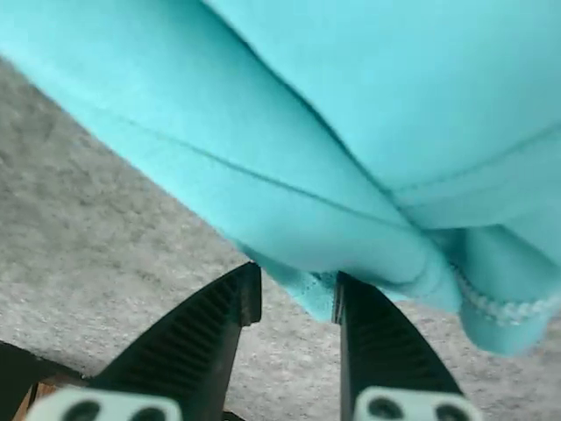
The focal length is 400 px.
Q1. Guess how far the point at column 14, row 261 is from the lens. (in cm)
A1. The depth is 15.2 centimeters.

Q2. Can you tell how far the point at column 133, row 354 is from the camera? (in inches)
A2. Somewhere near 3.4 inches.

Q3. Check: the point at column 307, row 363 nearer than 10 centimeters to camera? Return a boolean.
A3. false

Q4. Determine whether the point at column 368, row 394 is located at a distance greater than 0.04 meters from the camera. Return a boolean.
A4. true

